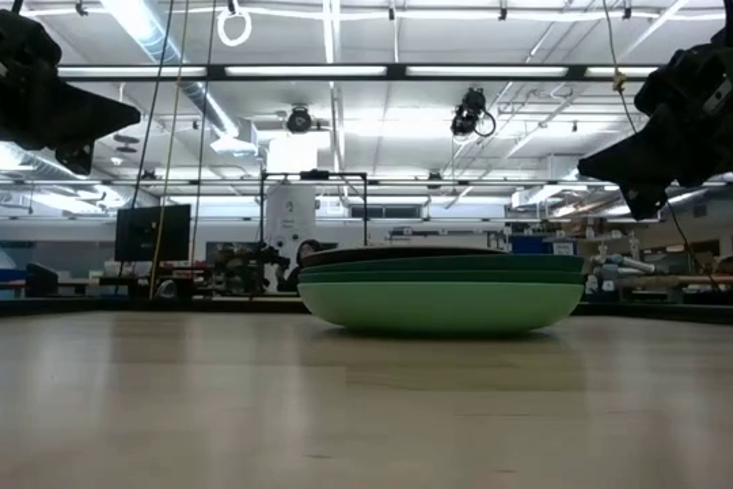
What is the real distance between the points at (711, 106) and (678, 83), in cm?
6.7
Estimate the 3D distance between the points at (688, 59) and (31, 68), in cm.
54.9
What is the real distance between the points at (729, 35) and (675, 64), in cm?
6.3
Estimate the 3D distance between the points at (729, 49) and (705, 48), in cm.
7.5
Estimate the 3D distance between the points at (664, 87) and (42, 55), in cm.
57.3
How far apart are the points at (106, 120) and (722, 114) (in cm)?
50.3
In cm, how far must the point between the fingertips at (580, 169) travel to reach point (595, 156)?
1.5
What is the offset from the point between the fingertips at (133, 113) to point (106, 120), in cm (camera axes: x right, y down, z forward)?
-1.8, 1.0, -1.3
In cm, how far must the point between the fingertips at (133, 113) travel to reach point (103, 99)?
2.5
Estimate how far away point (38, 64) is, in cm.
36.2
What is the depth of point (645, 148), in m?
0.382
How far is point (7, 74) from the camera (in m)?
0.345
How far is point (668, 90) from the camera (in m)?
0.401
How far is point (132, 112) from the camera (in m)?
0.395
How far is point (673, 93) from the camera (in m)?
0.397
